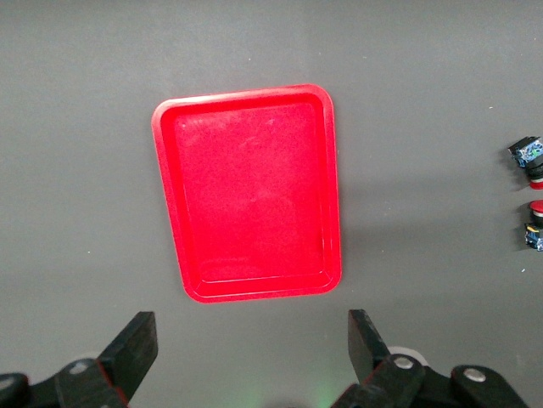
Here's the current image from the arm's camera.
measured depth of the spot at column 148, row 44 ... 473 mm.
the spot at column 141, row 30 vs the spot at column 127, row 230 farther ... The spot at column 127, row 230.
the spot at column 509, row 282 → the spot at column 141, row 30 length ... 728 mm.
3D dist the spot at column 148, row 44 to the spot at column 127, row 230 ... 293 mm.
